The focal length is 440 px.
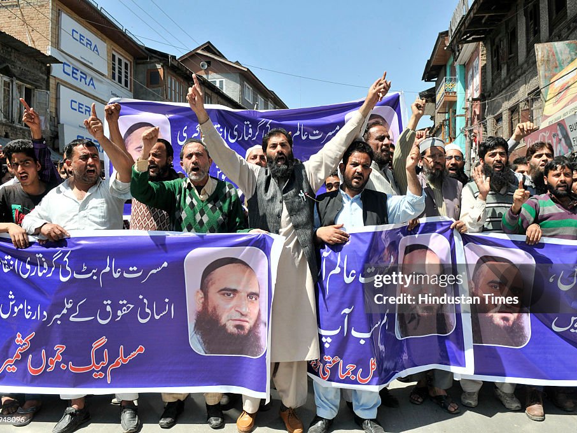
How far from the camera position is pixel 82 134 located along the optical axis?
1998 cm

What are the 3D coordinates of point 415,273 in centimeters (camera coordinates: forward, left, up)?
(323, -93, -42)

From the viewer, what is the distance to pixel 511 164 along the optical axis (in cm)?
524

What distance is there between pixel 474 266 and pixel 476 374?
780mm

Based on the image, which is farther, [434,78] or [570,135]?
[434,78]

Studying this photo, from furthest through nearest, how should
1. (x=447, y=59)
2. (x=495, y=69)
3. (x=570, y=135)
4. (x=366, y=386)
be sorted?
(x=447, y=59) > (x=495, y=69) > (x=570, y=135) > (x=366, y=386)

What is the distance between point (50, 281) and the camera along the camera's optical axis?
3.23 metres

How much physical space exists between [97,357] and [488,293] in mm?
2858

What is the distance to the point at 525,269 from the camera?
3289 millimetres

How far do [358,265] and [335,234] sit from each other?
10.8 inches

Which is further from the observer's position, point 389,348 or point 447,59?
point 447,59

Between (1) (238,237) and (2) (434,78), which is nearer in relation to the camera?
(1) (238,237)

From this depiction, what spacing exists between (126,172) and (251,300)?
1.25 meters

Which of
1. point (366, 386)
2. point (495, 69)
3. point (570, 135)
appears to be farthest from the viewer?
point (495, 69)

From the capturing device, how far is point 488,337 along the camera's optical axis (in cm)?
322

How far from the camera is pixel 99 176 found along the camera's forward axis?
3.41 m

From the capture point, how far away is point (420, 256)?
3240 mm

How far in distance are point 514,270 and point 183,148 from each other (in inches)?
104

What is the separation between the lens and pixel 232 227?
11.1 ft

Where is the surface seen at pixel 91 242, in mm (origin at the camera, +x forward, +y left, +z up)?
(3226, 1410, -189)

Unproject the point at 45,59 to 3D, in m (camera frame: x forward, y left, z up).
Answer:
(17.32, 9.30, 6.01)

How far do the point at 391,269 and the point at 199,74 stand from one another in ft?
111

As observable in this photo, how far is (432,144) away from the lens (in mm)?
3886
